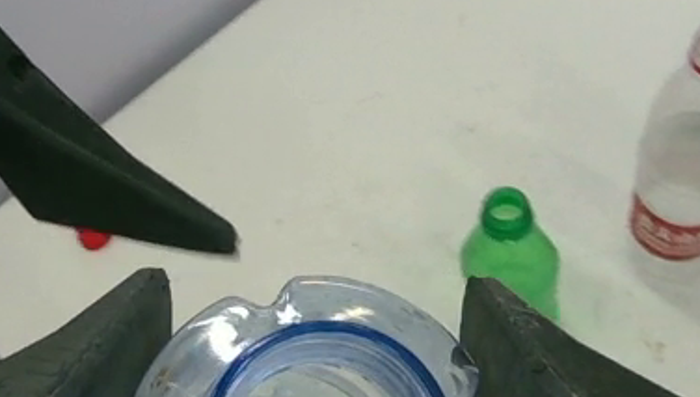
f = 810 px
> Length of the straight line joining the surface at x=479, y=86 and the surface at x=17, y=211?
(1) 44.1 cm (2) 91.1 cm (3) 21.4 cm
1
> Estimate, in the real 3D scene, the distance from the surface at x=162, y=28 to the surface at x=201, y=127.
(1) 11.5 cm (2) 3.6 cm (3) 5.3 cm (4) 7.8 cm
1
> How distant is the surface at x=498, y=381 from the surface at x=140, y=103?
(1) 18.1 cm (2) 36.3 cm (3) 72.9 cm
3
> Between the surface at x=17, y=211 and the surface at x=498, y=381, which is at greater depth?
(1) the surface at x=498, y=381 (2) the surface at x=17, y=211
2
